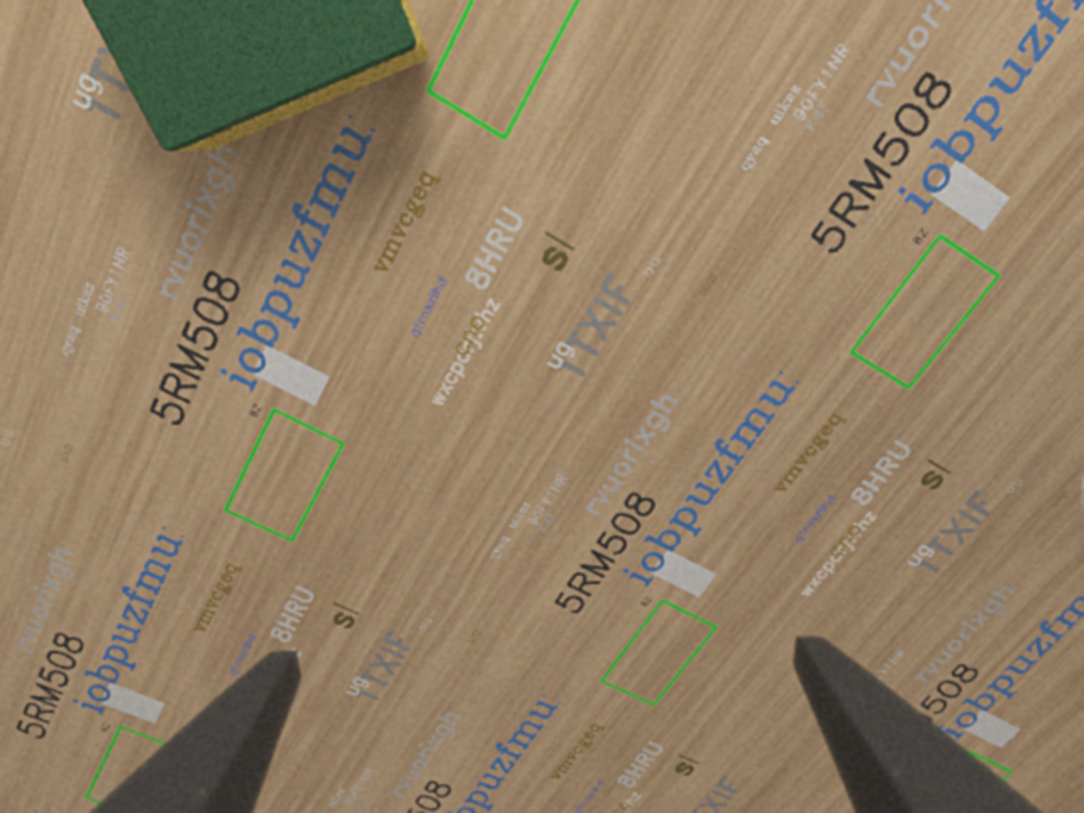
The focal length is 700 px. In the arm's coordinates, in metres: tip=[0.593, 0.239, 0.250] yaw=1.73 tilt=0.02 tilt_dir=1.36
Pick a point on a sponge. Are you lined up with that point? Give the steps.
Sponge: pixel (249, 60)
Spot straight below the gripper: (529, 304)
Error right in the image ~ -0.090 m
Error up in the image ~ 0.093 m
Image right, in the arm's axes = (cos(yaw), sin(yaw)) = (cos(1.73), sin(1.73)) = (-0.159, 0.987)
Image up, in the arm's axes = (-sin(yaw), cos(yaw)) = (-0.987, -0.159)
Move = error right * image right + error up * image up = -0.090 * (-0.159, 0.987) + 0.093 * (-0.987, -0.159) = (-0.077, -0.104) m
New position = tip + move = (0.593, 0.239) + (-0.077, -0.104) = (0.516, 0.135) m
Length of the move = sqrt((-0.077)**2 + (-0.104)**2) = 0.129 m
Lined up (within 0.02 m)? 0.129 >= 0.02, so no
